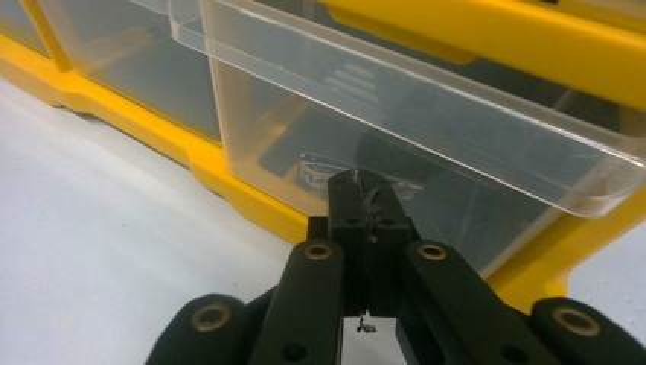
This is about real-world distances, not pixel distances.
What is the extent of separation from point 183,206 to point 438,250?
13.3cm

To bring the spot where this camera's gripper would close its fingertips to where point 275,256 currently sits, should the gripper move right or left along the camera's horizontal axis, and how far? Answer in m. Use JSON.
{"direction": "left", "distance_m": 0.031}

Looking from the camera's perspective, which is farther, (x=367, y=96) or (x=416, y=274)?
(x=367, y=96)

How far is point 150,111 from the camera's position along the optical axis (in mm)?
173

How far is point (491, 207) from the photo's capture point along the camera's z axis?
0.10 metres

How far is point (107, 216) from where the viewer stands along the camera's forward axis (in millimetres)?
157

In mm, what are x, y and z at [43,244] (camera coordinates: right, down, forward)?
(-123, 27, 145)

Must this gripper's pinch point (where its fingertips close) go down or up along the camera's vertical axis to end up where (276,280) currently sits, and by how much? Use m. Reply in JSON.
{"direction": "down", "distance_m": 0.037}

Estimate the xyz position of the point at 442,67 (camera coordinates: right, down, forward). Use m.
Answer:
(0.031, -0.029, 0.085)

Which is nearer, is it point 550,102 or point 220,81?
point 550,102

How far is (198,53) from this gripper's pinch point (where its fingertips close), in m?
0.08

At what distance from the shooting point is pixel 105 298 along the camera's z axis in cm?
13.2

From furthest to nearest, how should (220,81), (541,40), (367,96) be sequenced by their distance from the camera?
(220,81)
(367,96)
(541,40)

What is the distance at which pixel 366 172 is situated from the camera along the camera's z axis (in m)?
0.10

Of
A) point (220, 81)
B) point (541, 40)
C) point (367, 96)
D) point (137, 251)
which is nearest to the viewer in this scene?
point (541, 40)

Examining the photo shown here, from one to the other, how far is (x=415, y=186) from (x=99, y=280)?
0.437 feet

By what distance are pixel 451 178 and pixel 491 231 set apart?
0.094 ft

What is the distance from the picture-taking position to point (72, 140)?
18.6 centimetres

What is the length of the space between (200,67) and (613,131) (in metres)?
0.13

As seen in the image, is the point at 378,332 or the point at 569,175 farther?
the point at 378,332

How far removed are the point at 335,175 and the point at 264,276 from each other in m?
0.07

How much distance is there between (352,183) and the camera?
9.4 cm

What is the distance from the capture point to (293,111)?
116mm

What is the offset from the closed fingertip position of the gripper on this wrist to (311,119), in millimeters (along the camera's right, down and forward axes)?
(-13, -28, 2)

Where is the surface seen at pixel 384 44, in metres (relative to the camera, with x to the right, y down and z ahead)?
(0.017, -0.037, 0.089)

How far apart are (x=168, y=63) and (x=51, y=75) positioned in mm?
99

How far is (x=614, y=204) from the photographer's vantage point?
0.07m
